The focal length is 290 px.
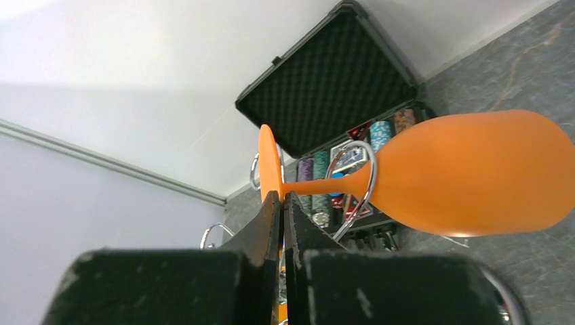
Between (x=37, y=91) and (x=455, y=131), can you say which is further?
(x=37, y=91)

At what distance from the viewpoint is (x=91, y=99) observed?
0.71 m

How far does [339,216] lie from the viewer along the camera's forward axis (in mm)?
572

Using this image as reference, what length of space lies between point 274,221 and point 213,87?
0.62 metres

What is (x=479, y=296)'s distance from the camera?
31 millimetres

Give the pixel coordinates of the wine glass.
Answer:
(468,172)

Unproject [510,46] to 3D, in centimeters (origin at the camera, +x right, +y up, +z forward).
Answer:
(37.0, 19.3, 47.8)

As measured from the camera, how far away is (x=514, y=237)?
380mm

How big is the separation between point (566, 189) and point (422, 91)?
0.47m

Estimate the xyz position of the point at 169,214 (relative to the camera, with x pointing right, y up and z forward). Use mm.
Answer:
(-397, -176, 1000)

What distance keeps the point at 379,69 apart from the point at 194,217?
82.4 cm

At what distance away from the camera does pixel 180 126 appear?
0.79m

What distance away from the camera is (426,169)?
0.16 metres

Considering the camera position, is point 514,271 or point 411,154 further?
point 514,271

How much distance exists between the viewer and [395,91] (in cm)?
52.5

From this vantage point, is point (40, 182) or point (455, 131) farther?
point (40, 182)

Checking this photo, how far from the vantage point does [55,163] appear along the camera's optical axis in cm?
83.3

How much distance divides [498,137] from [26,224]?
3.240ft
